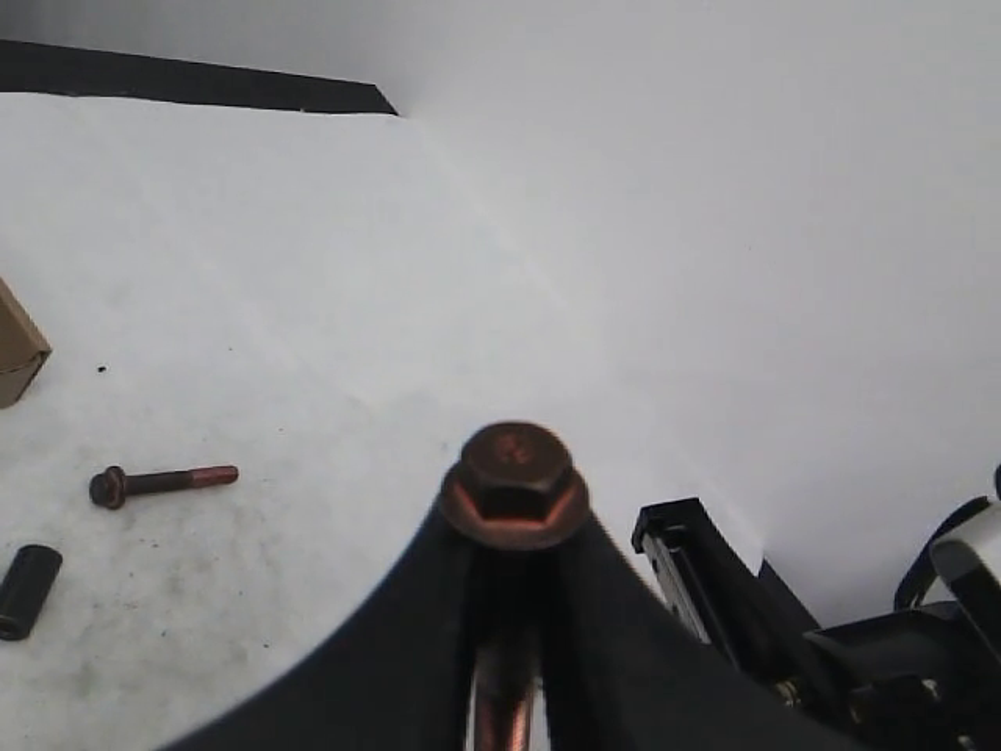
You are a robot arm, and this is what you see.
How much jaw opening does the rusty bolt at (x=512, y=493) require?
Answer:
approximately 1.9 centimetres
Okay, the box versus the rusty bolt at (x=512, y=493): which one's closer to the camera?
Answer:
the rusty bolt
